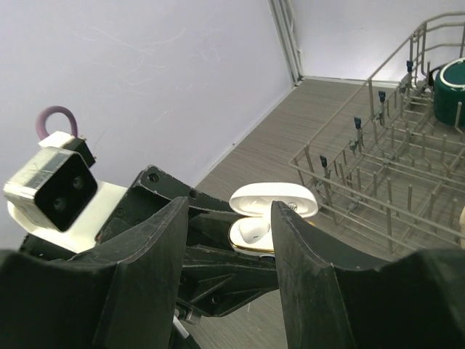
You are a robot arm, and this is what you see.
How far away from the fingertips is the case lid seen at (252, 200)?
I estimate 0.026 m.

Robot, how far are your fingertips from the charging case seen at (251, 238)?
Close to 0.031 m.

